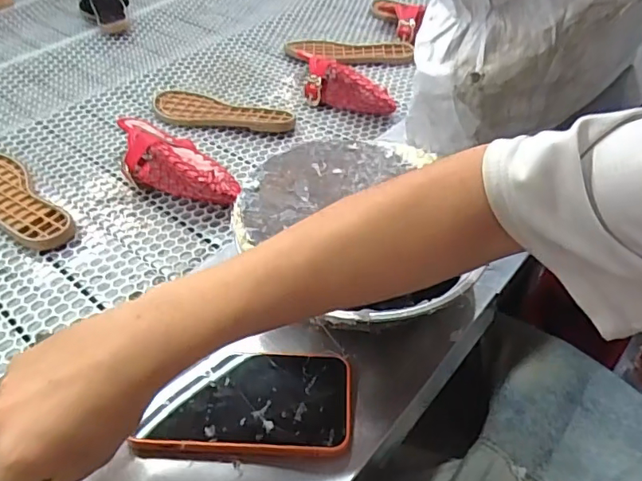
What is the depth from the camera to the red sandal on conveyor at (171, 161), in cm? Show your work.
Edges: (126, 143), (240, 192)
Physical span across the view ≈ 15.1 cm
Span in the image = sqrt((240 - 126)^2 + (192 - 143)^2) = 124 px
Focal length ≈ 520 px
Distance = focal length * physical span / span in the image = 520 * 15.1 / 124 = 63.3 cm
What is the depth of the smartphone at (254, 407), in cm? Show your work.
Edges: (129, 439), (351, 433)
Physical span across the view ≈ 16.8 cm
Span in the image = sqrt((351 - 129)^2 + (439 - 433)^2) = 222 px
Distance = focal length * physical span / span in the image = 520 * 16.8 / 222 = 39.4 cm
